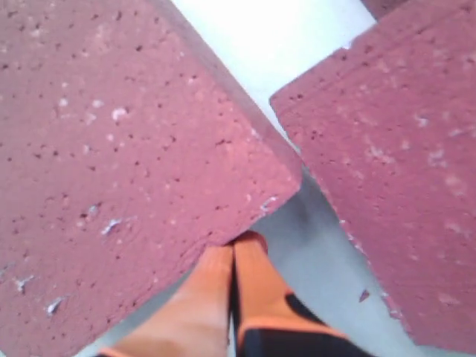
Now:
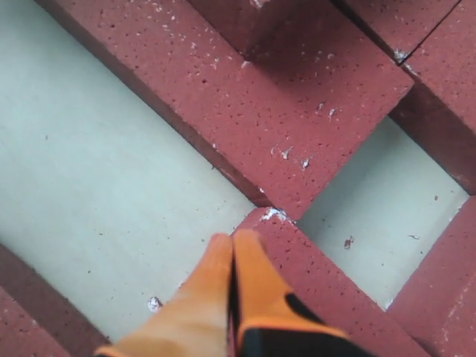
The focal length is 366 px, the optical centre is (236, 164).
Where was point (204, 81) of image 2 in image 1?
out of view
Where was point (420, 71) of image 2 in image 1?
out of view
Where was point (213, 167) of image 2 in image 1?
out of view
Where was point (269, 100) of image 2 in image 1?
out of view
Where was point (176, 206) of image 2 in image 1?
out of view
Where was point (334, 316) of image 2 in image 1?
out of view
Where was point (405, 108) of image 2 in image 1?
out of view
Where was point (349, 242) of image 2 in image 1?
out of view
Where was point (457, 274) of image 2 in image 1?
out of view
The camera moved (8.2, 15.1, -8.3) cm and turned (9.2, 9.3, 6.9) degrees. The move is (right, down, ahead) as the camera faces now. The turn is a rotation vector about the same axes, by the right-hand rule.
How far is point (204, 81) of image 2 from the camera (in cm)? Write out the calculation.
Same point in image 1: out of view, so can't triangulate
Depth by eye ≈ 20.9 cm
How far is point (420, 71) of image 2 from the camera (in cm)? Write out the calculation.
Same point in image 1: out of view, so can't triangulate
Depth by eye ≈ 22.9 cm
